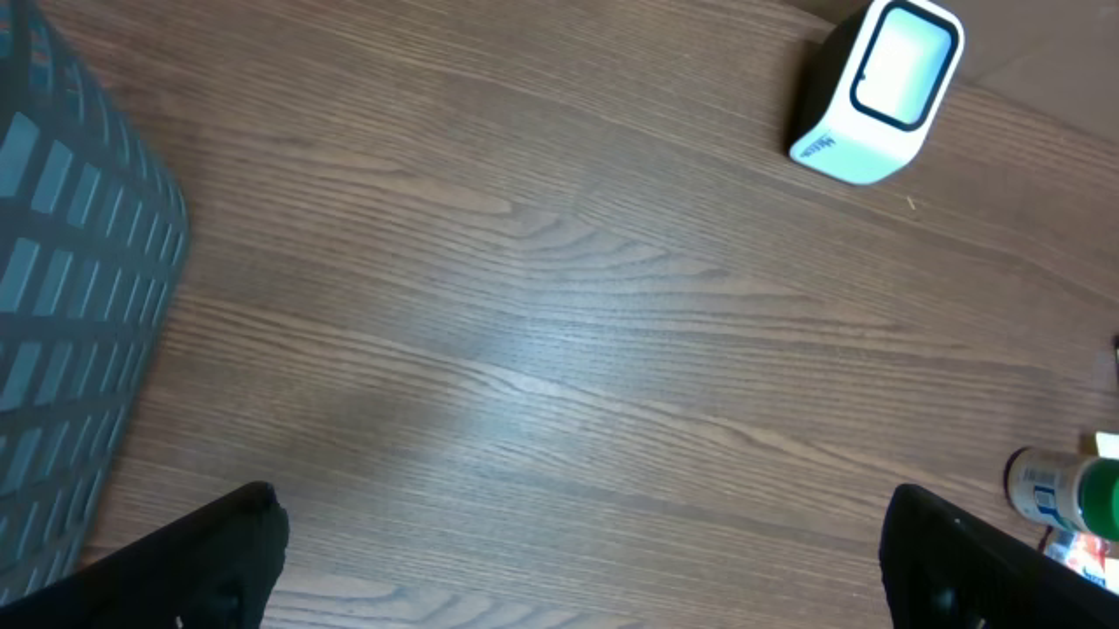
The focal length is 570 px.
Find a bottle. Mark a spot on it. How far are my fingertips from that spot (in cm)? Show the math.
Where the fingertips would meet: pixel (557, 517), depth ≈ 9.5 cm
Bottle: pixel (1062, 486), depth ≈ 47.3 cm
Ahead = object depth - fingertip depth = 47.3 - 9.5 = 37.8 cm
Right of the fingertips ≈ 42.1 cm
Down from the fingertips ≈ 11.0 cm
Distance = sqrt(ahead^2 + right^2 + down^2) = sqrt(37.8^2 + 42.1^2 + 11.0^2) = 57.6 cm
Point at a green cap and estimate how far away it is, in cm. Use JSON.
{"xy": [1093, 514], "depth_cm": 45.0}
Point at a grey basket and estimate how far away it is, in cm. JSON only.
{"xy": [91, 194], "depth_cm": 22.5}
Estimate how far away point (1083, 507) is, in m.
0.456
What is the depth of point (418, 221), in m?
0.411
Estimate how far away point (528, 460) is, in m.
0.417
